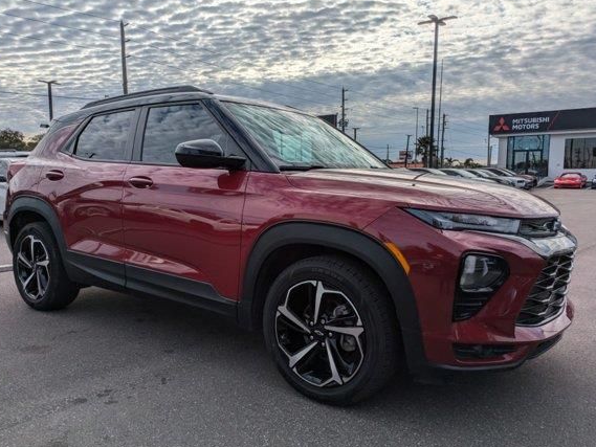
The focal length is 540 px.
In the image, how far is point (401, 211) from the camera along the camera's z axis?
2.70m

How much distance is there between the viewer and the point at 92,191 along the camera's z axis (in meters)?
4.15

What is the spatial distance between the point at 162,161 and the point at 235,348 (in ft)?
4.74

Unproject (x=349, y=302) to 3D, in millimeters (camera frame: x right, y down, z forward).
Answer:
(269, 413, 2847)

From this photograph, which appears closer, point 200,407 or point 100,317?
point 200,407

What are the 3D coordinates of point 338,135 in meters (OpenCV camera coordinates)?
(0.35, -0.75, 4.65)

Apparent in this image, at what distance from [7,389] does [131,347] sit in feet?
3.08

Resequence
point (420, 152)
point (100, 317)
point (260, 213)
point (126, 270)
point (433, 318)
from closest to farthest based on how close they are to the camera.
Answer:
point (433, 318) < point (260, 213) < point (126, 270) < point (100, 317) < point (420, 152)

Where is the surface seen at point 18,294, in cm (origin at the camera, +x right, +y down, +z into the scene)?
(-285, 73, 546)

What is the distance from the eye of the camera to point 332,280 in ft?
9.44

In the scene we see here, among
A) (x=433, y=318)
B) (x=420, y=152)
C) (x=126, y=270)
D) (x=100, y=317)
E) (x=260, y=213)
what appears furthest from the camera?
(x=420, y=152)

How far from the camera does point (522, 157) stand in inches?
1949

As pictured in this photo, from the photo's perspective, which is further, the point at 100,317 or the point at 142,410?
the point at 100,317

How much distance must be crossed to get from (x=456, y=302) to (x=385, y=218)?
0.52 meters

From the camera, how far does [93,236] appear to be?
4.19m

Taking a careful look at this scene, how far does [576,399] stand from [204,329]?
268cm

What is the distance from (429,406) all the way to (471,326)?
743mm

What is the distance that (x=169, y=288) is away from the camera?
12.0 ft

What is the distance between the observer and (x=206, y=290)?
343 cm

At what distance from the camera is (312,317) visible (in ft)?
9.95

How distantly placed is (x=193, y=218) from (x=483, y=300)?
5.90 ft

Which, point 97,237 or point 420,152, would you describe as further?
point 420,152

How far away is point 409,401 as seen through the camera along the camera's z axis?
3.14 m
